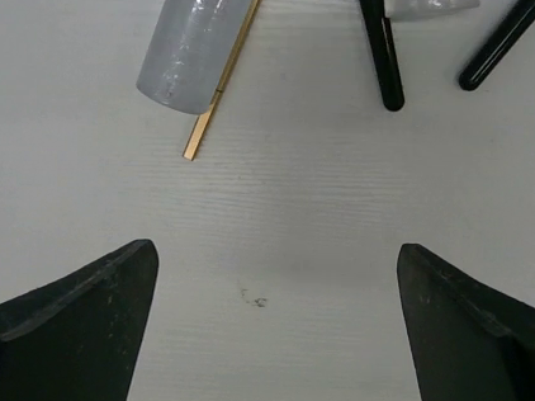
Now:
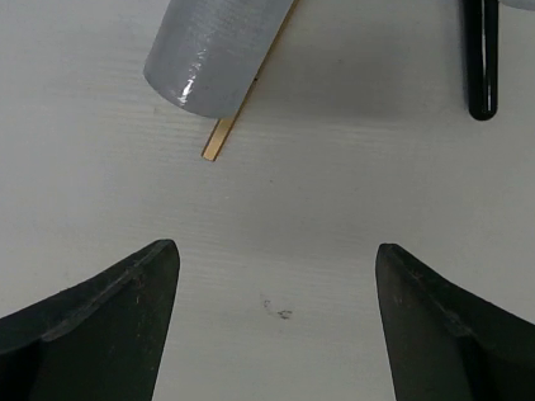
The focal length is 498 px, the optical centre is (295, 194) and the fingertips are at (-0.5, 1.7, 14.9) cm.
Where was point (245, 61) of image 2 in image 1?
[209, 69]
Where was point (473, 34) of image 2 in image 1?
[376, 45]
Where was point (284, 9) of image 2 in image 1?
[235, 33]
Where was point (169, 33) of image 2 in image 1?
[154, 51]
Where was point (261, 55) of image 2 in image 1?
[221, 65]
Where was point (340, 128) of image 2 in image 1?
[291, 128]
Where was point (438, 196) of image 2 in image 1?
[373, 181]
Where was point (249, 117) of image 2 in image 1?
[218, 123]
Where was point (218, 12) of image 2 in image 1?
[186, 33]
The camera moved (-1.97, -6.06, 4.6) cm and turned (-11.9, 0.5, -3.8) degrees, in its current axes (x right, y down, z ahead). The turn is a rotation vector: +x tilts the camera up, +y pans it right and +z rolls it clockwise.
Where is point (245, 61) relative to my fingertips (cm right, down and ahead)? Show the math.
Same point in image 1: (209, 69)
Lens distortion: small
Without the rotation = (209, 69) rotated by (11.9, -0.5, 3.8) degrees = (210, -55)
Shift in y = -55 - 61 = -116 px
Pixels from centre = -55 - 194 = -249 px
Depth = (focal length * move down - pixels from centre * move ahead) / shift = (498 * (-6.06) - (-249) * 4.6) / (-116) = (-3017.88 - (-1145.4)) / (-116) = -1872.48 / (-116) = 16.1 cm
Right of the camera = (x - centre x) * depth / focal length = (245 - 295) * 16.1 / 498 = -1.6 cm
Down from the camera = (y - centre y) * depth / focal length = (61 - 194) * 16.1 / 498 = -4.3 cm
Offset = (right, down, depth) - fingertips = (-1.6, -4.3, 16.1) - (-0.5, 1.7, 14.9) = (-1.1, -6.0, 1.2) cm
Between the fingers? no
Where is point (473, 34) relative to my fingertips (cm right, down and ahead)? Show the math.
Same point in image 1: (376, 45)
Lens distortion: small
Without the rotation = (376, 45) rotated by (11.9, -0.5, 3.8) degrees = (393, -70)
Shift in y = -70 - 34 = -104 px
Pixels from centre = -70 - 194 = -264 px
Depth = (focal length * move down - pixels from centre * move ahead) / shift = (498 * (-6.06) - (-264) * 4.6) / (-104) = (-3017.88 - (-1214.4)) / (-104) = -1803.48 / (-104) = 17.3 cm
Right of the camera = (x - centre x) * depth / focal length = (473 - 295) * 17.3 / 498 = 6.2 cm
Down from the camera = (y - centre y) * depth / focal length = (34 - 194) * 17.3 / 498 = -5.6 cm
Offset = (right, down, depth) - fingertips = (6.2, -5.6, 17.3) - (-0.5, 1.7, 14.9) = (6.7, -7.3, 2.4) cm
Between the fingers? no
